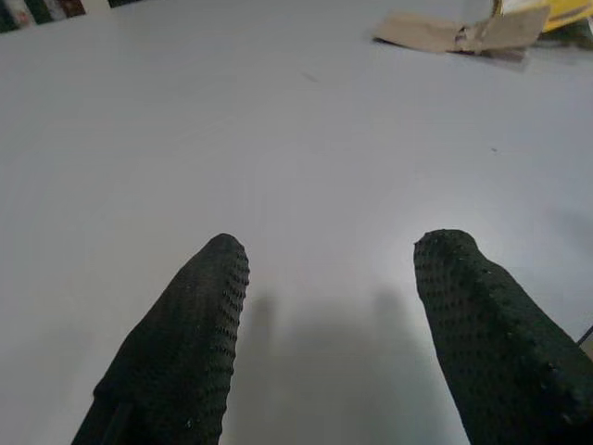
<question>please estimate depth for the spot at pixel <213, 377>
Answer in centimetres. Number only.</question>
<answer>7.1</answer>
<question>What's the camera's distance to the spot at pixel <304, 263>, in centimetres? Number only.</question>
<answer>19.1</answer>
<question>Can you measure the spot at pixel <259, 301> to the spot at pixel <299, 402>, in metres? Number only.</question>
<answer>0.053</answer>
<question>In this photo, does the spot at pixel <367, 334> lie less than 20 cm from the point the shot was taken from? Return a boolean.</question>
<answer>True</answer>
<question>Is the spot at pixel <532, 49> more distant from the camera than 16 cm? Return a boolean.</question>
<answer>True</answer>
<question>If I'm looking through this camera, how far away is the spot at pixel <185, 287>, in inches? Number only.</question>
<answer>2.9</answer>
